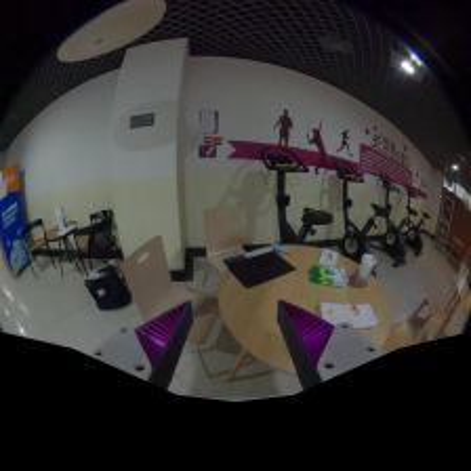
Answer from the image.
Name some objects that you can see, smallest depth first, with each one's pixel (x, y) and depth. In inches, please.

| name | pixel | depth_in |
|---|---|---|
| white paper sheet | [360, 316] | 23.5 |
| white cup | [369, 261] | 30.0 |
| green tissue pack | [324, 276] | 33.0 |
| wooden chair | [148, 276] | 39.3 |
| white paper sheet | [329, 257] | 40.1 |
| black backpack | [110, 291] | 53.9 |
| black chair | [99, 236] | 58.7 |
| black chair | [97, 217] | 63.9 |
| wooden chair | [223, 223] | 68.3 |
| white paper sheet | [209, 118] | 69.7 |
| black exercise bike | [284, 162] | 71.3 |
| black exercise bike | [354, 247] | 87.1 |

